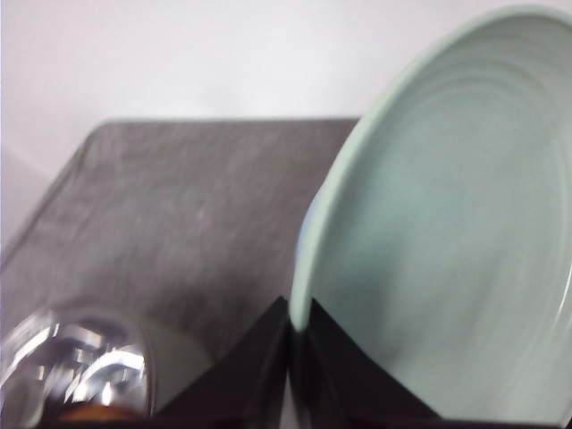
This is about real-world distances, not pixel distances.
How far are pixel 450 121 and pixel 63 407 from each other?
1.519 ft

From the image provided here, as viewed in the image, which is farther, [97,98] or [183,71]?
[97,98]

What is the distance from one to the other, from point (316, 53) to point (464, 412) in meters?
0.473

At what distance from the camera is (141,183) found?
73.5 centimetres

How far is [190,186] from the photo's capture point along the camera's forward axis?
675 mm

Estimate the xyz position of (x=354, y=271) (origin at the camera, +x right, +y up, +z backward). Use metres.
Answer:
(0.021, -0.020, -0.139)

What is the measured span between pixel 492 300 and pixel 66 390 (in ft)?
1.385

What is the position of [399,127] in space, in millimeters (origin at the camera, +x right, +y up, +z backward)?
(34, 28, -131)

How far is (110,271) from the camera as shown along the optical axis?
2.098 feet

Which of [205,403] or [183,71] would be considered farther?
[183,71]

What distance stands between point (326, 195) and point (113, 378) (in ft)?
1.298

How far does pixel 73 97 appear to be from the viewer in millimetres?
893

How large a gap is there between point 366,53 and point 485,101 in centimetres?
39.7

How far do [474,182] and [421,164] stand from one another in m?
0.030

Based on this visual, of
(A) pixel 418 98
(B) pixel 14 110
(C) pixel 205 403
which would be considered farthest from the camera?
(B) pixel 14 110

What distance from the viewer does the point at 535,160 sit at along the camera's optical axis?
17.0 cm

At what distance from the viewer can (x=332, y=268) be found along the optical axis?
0.133 m

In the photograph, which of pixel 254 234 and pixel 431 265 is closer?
pixel 431 265

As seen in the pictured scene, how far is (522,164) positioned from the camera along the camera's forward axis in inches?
6.61

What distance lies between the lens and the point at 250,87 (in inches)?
25.43

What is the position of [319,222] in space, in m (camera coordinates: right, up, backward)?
(0.006, -0.002, -0.101)

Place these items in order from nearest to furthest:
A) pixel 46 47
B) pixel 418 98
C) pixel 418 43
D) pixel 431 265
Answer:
pixel 418 98
pixel 431 265
pixel 418 43
pixel 46 47

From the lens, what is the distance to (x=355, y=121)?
60.7 centimetres
